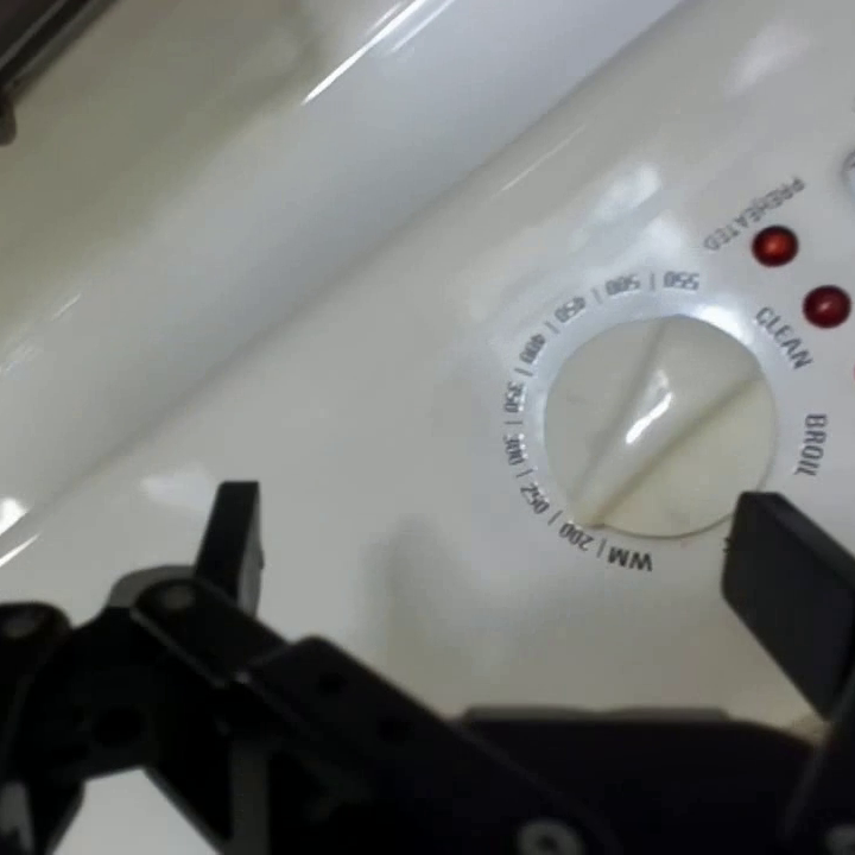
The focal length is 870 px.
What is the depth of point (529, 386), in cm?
21.7
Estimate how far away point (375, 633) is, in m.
0.230
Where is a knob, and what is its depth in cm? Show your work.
Position in the image: (659, 399)
Edge pixels: (659, 318), (659, 536)
Size in the image = 536 − 318 = 218 px
Actual size ≈ 5.1 cm
Distance from the camera = focal length × actual size ÷ size in the image = 870 × 5.1 ÷ 218 = 20.4 cm
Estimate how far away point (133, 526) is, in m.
0.258
